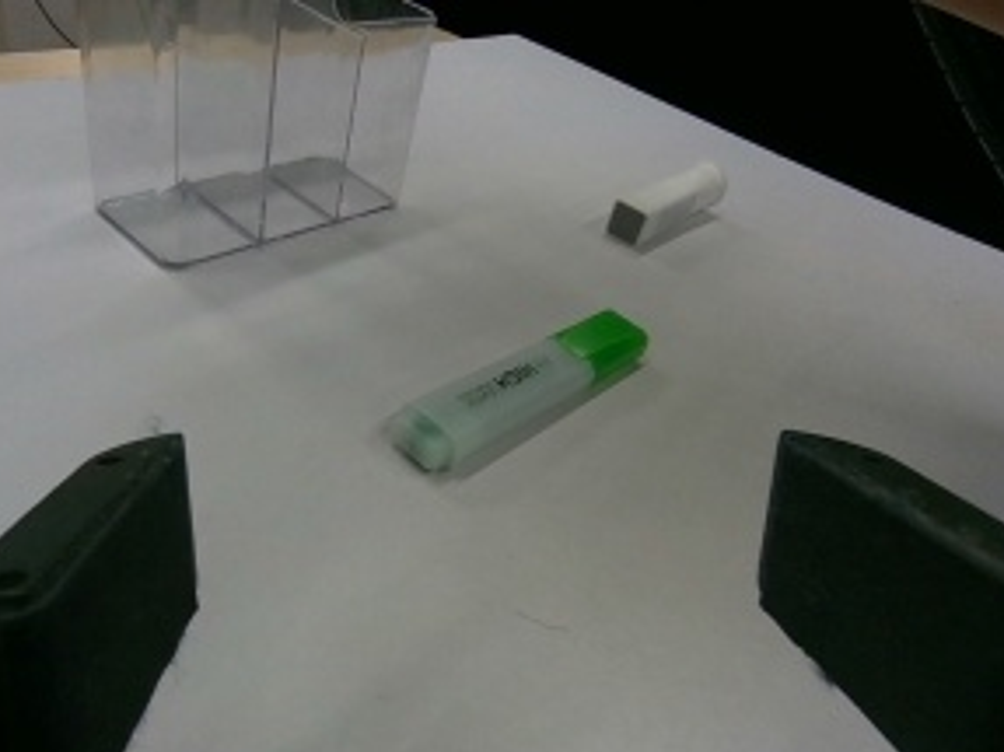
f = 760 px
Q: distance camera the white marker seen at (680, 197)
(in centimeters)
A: 38.9
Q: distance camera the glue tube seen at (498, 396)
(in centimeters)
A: 24.6
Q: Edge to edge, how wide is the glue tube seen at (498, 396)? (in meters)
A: 0.023
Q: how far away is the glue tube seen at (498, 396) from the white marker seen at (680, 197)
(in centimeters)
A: 20.9
